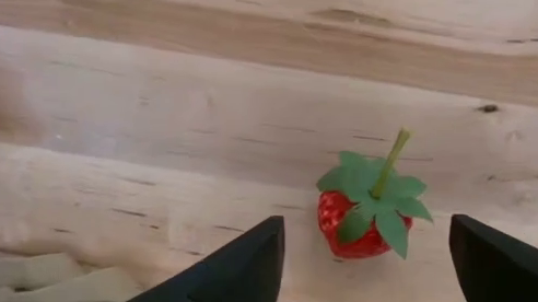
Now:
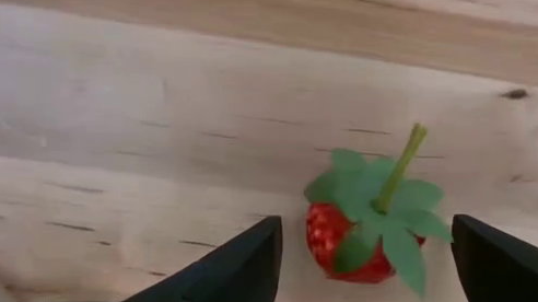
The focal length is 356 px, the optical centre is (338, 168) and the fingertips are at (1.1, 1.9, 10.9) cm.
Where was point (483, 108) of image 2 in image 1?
[462, 120]
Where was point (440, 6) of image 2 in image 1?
[425, 40]
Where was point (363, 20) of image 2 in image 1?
[366, 51]
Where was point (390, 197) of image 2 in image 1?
[382, 186]
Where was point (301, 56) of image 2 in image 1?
[316, 78]
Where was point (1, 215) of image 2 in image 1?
[77, 202]
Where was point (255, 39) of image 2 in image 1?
[281, 66]
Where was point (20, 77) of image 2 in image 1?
[100, 93]
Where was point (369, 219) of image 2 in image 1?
[366, 202]
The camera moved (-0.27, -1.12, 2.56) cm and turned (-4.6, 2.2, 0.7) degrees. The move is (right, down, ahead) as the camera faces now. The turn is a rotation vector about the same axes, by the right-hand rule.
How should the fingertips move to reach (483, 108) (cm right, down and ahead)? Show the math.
Same point in image 1: (462, 120)
Lens distortion: small
Corrected for the turn = (462, 120) rotated by (4.6, -2.2, -0.7) degrees = (448, 90)
Shift in x = 448 - 483 = -35 px
Pixels from centre = 448 - 338 = 110 px
Depth = (focal length * move right - pixels from centre * move ahead) / shift = (356 * (-0.27) - 110 * 2.56) / (-35) = (-96.12 - 281.6) / (-35) = -377.72 / (-35) = 10.8 cm
Right of the camera = (x - centre x) * depth / focal length = (483 - 338) * 10.8 / 356 = 4.4 cm
Down from the camera = (y - centre y) * depth / focal length = (108 - 168) * 10.8 / 356 = -1.8 cm
Offset = (right, down, depth) - fingertips = (4.4, -1.8, 10.8) - (1.1, 1.9, 10.9) = (3.3, -3.7, -0.1) cm
Between the fingers? no
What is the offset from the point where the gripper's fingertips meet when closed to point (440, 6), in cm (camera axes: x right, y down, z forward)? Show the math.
Same point in image 1: (425, 40)
Lens distortion: small
Corrected for the turn = (425, 40) rotated by (4.6, -2.2, -0.7) degrees = (411, 7)
Shift in x = 411 - 440 = -29 px
Pixels from centre = 411 - 338 = 73 px
Depth = (focal length * move right - pixels from centre * move ahead) / shift = (356 * (-0.27) - 73 * 2.56) / (-29) = (-96.12 - 186.88) / (-29) = -283 / (-29) = 9.8 cm
Right of the camera = (x - centre x) * depth / focal length = (440 - 338) * 9.8 / 356 = 2.8 cm
Down from the camera = (y - centre y) * depth / focal length = (6 - 168) * 9.8 / 356 = -4.5 cm
Offset = (right, down, depth) - fingertips = (2.8, -4.5, 9.8) - (1.1, 1.9, 10.9) = (1.7, -6.4, -1.1) cm
Between the fingers? no
